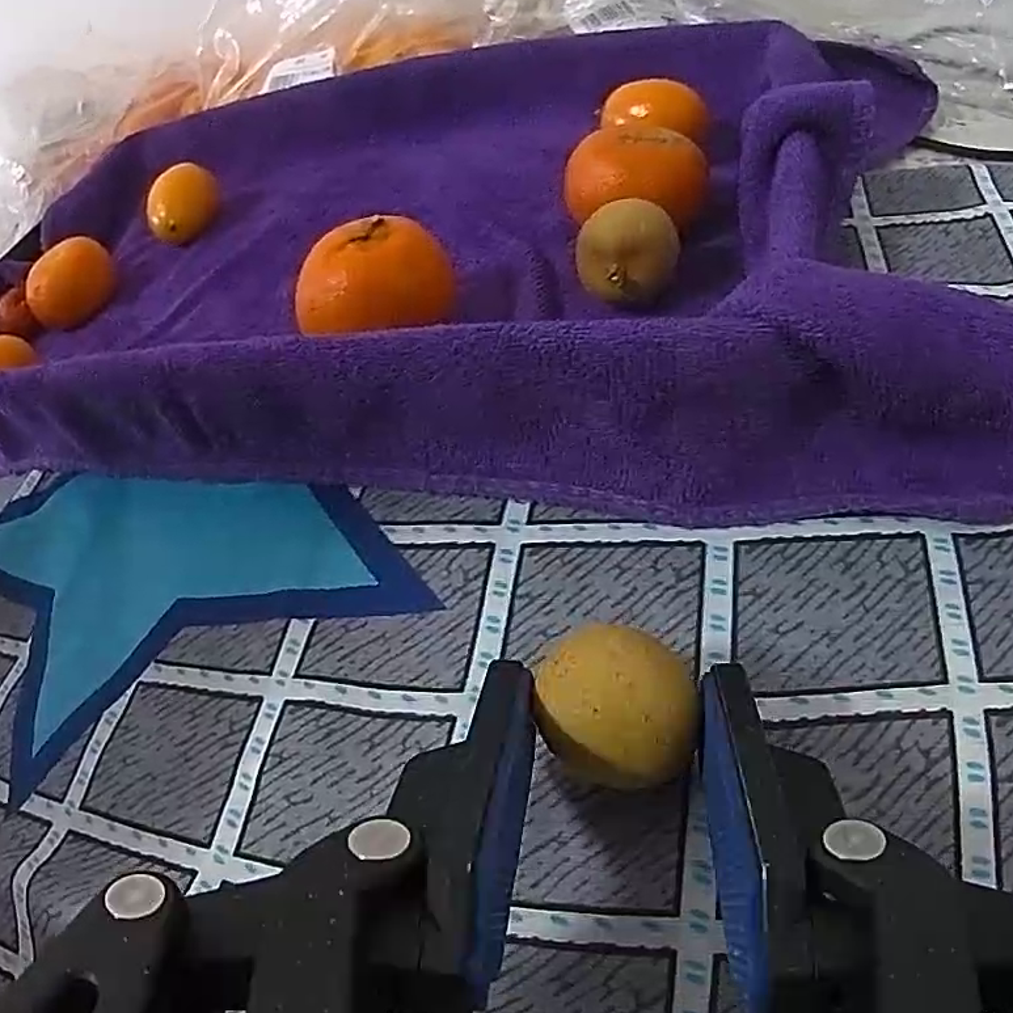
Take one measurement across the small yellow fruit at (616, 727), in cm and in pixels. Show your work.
Real size ≈ 2.4 cm
Edges: (616, 625), (616, 788)
Size in the image = 788 - 625 = 163 px
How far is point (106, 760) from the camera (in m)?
0.138
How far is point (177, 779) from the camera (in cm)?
13.4
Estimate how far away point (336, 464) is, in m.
0.178
